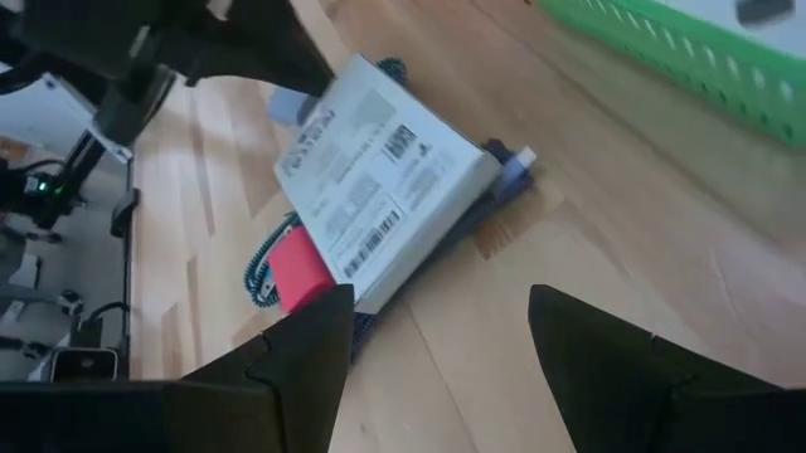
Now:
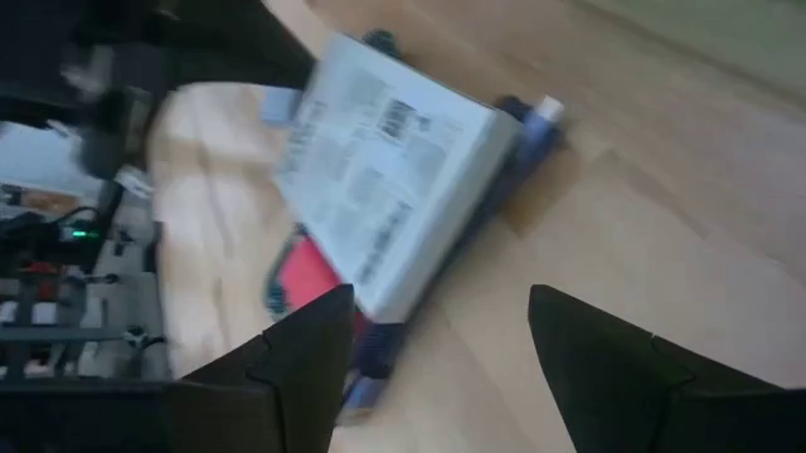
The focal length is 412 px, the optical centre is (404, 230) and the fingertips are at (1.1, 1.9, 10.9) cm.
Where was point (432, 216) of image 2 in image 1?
[420, 229]
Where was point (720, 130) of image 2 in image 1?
[651, 200]
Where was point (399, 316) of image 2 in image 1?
[376, 309]
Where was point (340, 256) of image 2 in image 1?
[331, 249]
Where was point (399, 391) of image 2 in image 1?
[362, 377]
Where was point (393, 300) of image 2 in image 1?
[374, 294]
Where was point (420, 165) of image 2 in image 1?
[414, 184]
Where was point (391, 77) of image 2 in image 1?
[401, 105]
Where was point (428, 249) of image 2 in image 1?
[410, 255]
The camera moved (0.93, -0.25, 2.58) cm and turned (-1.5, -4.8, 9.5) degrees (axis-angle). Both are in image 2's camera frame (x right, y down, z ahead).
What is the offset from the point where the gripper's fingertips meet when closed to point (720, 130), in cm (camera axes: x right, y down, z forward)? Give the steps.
In image 1: (651, 200)
Lens distortion: small
Corrected for the turn = (651, 200) rotated by (1.5, 4.8, -9.5) degrees = (691, 141)
Disparity in x = 691 - 720 = -29 px
Pixels from centre = 691 - 404 = 287 px
Depth = (focal length · move right - pixels from centre · move ahead) / disparity = (412 · 0.93 - 287 · 2.58) / (-29) = (383.16 - 740.46) / (-29) = -357.3 / (-29) = 12.3 cm
Right of the camera ≈ 9.6 cm
Down from the camera ≈ -3.0 cm
Offset = (right, down, depth) - fingertips = (9.6, -3.0, 12.3) - (1.1, 1.9, 10.9) = (8.5, -4.9, 1.4) cm
Between the fingers? no
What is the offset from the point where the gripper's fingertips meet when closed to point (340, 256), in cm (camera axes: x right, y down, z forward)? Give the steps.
In image 1: (331, 249)
Lens distortion: small
Corrected for the turn = (331, 249) rotated by (1.5, 4.8, -9.5) degrees = (369, 247)
Disparity in x = 369 - 340 = 29 px
Pixels from centre = 369 - 404 = -35 px
Depth = (focal length · move right - pixels from centre · move ahead) / disparity = (412 · 0.93 - (-35) · 2.58) / 29 = (383.16 - (-90.3)) / 29 = 473.46 / 29 = 16.3 cm
Right of the camera = (x - centre x) · depth / focal length = (340 - 404) · 16.3 / 412 = -2.5 cm
Down from the camera = (y - centre y) · depth / focal length = (256 - 230) · 16.3 / 412 = 1.0 cm
Offset = (right, down, depth) - fingertips = (-2.5, 1.0, 16.3) - (1.1, 1.9, 10.9) = (-3.6, -0.9, 5.4) cm
Between the fingers? no
